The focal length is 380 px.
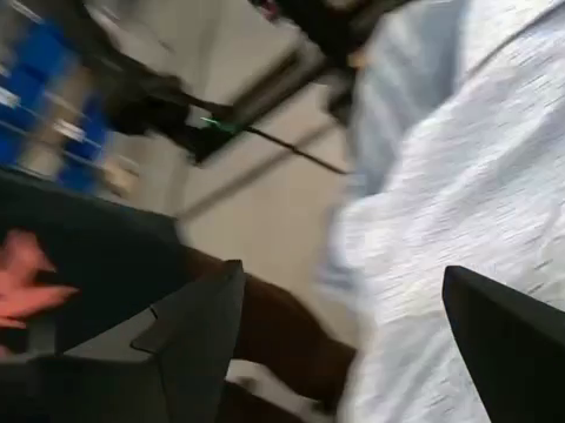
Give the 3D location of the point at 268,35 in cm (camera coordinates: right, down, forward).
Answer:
(-7.9, -109.6, 238.2)

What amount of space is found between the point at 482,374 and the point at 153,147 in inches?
137.55

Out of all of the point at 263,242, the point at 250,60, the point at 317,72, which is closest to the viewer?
the point at 317,72

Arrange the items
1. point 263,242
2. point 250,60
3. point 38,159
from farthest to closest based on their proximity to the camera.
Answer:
point 38,159
point 250,60
point 263,242

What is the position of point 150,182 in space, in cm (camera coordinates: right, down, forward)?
(-102.5, -22.5, 305.2)

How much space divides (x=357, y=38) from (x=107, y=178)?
343.6 centimetres

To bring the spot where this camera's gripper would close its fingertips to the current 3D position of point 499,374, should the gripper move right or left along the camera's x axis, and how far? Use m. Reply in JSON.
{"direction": "right", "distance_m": 0.027}

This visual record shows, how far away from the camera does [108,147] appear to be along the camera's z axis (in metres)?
3.479

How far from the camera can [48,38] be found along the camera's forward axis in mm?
3176

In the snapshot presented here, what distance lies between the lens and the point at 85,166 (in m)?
3.356

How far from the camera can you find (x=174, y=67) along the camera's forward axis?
3438mm

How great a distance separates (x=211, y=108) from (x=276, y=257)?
1.107 metres

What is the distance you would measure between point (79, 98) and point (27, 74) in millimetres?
376

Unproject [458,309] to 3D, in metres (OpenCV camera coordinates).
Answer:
(0.045, 0.025, 0.093)

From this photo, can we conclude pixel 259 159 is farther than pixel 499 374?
Yes

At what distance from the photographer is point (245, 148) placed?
2168 millimetres

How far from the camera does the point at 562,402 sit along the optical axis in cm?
6.0

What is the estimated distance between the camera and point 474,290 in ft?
0.281

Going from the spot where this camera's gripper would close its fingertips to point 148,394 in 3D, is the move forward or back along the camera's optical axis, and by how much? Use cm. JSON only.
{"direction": "back", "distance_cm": 5.2}

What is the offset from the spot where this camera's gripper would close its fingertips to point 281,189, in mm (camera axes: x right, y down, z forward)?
(-17, -119, 1652)

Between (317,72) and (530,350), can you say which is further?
(317,72)

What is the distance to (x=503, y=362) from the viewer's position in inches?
2.96

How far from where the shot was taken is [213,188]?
2249 mm

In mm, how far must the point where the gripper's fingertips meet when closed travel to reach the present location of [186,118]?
472

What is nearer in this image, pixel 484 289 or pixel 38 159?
pixel 484 289

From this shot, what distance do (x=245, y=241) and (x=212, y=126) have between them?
1289 mm

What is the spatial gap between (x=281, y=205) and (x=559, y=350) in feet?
5.431
